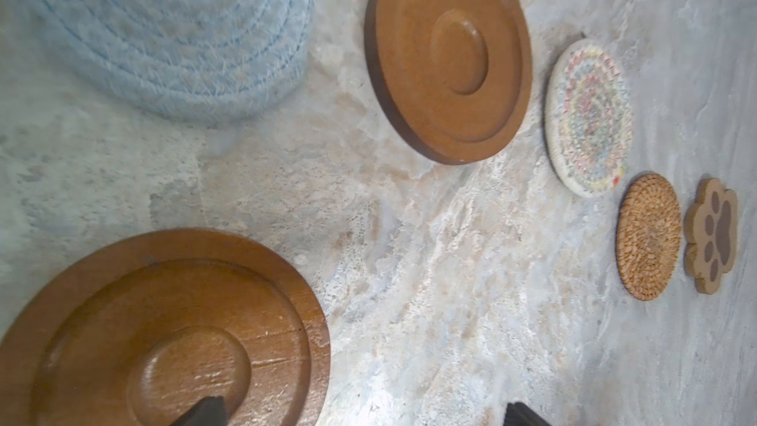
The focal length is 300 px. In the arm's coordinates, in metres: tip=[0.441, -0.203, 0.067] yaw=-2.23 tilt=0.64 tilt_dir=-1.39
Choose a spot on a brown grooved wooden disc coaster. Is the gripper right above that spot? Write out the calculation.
Brown grooved wooden disc coaster: pixel (448, 42)
Spot straight below the gripper: (316, 358)
Error right in the image ≈ 0.074 m
Error up in the image ≈ 0.150 m
Image right, in the arm's axes = (cos(yaw), sin(yaw)) = (cos(-2.23), sin(-2.23)) = (-0.612, -0.790)
Image up, in the arm's axes = (-sin(yaw), cos(yaw)) = (0.790, -0.612)
Move = error right × image right + error up × image up = 0.074 × (-0.612, -0.790) + 0.150 × (0.790, -0.612) = (0.073, -0.150) m
Goal = tip + move = (0.441, -0.203) + (0.073, -0.150) = (0.514, -0.353) m
Distance to move = √(0.073² + (-0.150)²) = 0.167 m
Lined up (within 0.02 m)? 0.167 ≥ 0.02, so no
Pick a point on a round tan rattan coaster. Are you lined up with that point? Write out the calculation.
Round tan rattan coaster: pixel (649, 217)
Spot straight below the gripper: (316, 358)
Error right in the image ≈ 0.311 m
Error up in the image ≈ 0.066 m
Image right, in the arm's axes = (cos(yaw), sin(yaw)) = (cos(-2.23), sin(-2.23)) = (-0.612, -0.790)
Image up, in the arm's axes = (-sin(yaw), cos(yaw)) = (0.790, -0.612)
Move = error right × image right + error up × image up = 0.311 × (-0.612, -0.790) + 0.066 × (0.790, -0.612) = (-0.138, -0.286) m
Goal = tip + move = (0.441, -0.203) + (-0.138, -0.286) = (0.303, -0.489) m
Distance to move = √((-0.138)² + (-0.286)²) = 0.318 m
Lined up (within 0.02 m)? 0.318 ≥ 0.02, so no
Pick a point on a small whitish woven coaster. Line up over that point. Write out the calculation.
Small whitish woven coaster: pixel (589, 114)
Spot straight below the gripper: (316, 358)
Error right in the image ≈ 0.208 m
Error up in the image ≈ 0.135 m
Image right, in the arm's axes = (cos(yaw), sin(yaw)) = (cos(-2.23), sin(-2.23)) = (-0.612, -0.790)
Image up, in the arm's axes = (-sin(yaw), cos(yaw)) = (0.790, -0.612)
Move = error right × image right + error up × image up = 0.208 × (-0.612, -0.790) + 0.135 × (0.790, -0.612) = (-0.021, -0.247) m
Goal = tip + move = (0.441, -0.203) + (-0.021, -0.247) = (0.420, -0.450) m
Distance to move = √((-0.021)² + (-0.247)²) = 0.248 m
Lined up before the move (within 0.02 m)? 0.248 ≥ 0.02, so no
